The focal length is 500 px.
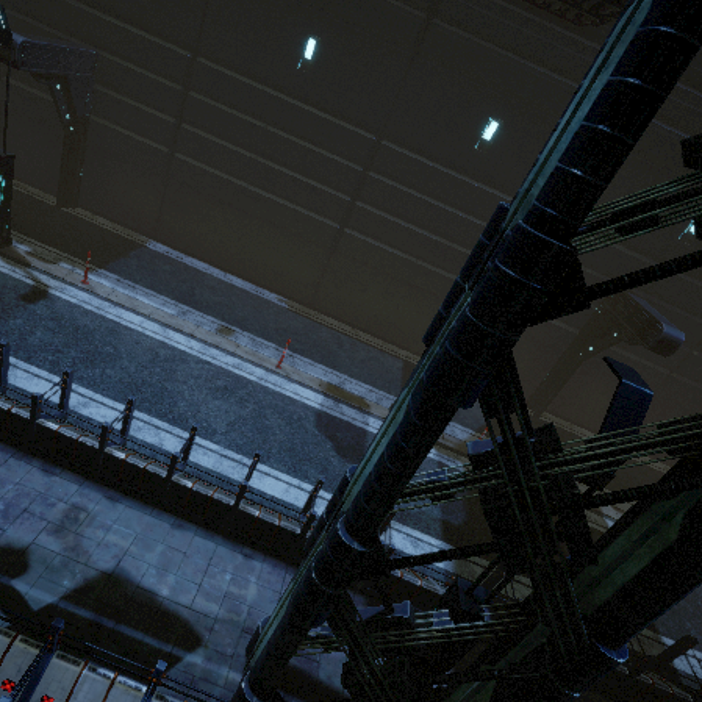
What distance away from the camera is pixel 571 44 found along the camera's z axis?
13968 millimetres

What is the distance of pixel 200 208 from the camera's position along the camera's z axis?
16863 mm

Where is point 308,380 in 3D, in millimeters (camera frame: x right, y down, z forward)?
(-1210, 842, 13721)

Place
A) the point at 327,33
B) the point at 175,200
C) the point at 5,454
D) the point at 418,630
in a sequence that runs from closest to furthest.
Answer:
the point at 418,630 < the point at 5,454 < the point at 327,33 < the point at 175,200

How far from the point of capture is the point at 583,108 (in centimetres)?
328

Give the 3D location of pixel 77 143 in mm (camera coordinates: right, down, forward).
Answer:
(-8925, -6735, 15803)

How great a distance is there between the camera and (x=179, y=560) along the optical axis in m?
7.60

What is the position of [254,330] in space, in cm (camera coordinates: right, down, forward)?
(-296, -59, 1486)

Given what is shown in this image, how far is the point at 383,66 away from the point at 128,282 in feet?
31.4

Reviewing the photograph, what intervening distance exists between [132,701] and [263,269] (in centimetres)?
1410

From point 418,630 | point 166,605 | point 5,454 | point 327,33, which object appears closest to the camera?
point 418,630

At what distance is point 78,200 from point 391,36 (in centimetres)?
1156

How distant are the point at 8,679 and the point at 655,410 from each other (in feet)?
64.5

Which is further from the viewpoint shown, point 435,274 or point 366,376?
point 435,274

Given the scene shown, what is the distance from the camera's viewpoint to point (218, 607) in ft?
23.8

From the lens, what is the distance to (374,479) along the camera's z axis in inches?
172

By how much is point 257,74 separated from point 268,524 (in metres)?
13.1

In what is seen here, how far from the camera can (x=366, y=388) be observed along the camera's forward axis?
14741 millimetres

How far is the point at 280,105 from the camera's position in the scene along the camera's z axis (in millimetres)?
15130

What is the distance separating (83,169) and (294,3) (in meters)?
8.66

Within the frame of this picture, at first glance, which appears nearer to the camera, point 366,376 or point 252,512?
point 252,512

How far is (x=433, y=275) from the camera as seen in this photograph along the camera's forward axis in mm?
16902
